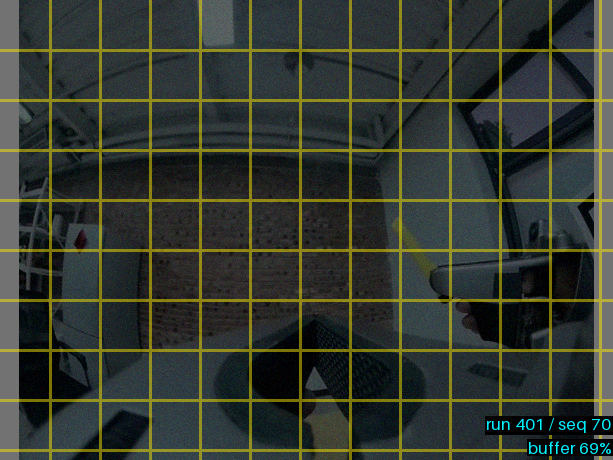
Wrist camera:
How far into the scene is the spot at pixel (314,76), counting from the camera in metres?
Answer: ~1.23 m
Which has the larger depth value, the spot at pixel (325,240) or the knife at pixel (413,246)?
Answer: the spot at pixel (325,240)
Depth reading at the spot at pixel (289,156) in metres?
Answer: ~1.85 m
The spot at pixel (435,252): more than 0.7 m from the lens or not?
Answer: yes
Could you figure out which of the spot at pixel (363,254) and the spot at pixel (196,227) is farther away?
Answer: the spot at pixel (363,254)
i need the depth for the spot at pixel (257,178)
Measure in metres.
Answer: ~1.73 m
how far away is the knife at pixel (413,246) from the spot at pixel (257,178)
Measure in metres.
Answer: ~1.77 m
